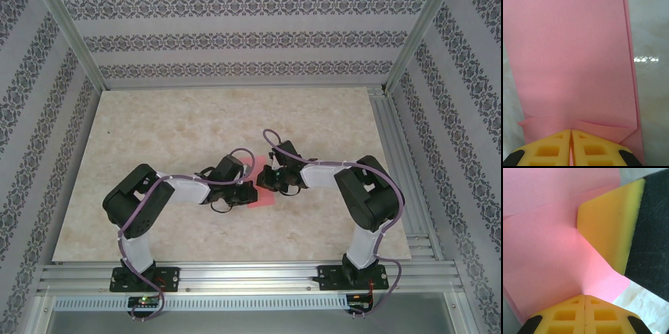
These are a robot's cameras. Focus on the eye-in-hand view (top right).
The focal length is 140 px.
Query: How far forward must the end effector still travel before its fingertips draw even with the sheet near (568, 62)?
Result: 12 mm
